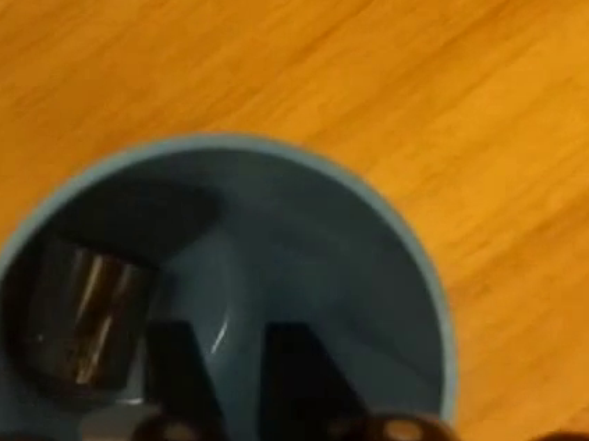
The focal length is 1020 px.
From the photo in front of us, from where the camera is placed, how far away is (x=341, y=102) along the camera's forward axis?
24.1 centimetres

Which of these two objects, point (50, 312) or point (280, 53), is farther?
point (280, 53)

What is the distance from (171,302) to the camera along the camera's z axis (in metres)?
0.226

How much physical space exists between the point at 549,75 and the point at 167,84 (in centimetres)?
8.8

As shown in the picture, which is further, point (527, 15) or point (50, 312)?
point (527, 15)

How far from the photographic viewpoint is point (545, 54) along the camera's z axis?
0.834 feet

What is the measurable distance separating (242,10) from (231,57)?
0.034ft

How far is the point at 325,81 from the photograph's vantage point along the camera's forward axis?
240mm

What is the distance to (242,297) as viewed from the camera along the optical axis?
22.6 centimetres

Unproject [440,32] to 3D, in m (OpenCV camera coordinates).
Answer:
(0.031, -0.042, 0.246)

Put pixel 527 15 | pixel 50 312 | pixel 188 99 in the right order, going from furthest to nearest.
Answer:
pixel 527 15
pixel 188 99
pixel 50 312

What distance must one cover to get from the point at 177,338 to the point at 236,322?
68 mm

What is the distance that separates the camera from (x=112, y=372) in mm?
213

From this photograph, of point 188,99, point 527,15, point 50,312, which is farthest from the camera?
point 527,15

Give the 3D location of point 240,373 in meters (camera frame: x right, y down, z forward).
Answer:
(-0.012, 0.033, 0.223)

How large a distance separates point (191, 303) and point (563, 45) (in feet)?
0.341

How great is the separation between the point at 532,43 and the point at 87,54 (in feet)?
0.334

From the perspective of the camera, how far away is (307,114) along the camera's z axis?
23.9 cm

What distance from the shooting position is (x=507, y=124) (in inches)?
9.97

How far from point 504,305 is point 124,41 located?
0.359ft

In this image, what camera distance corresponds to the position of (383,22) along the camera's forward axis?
242 millimetres

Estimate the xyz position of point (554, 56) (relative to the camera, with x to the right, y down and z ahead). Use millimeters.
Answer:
(57, -37, 255)

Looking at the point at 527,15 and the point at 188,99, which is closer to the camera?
the point at 188,99
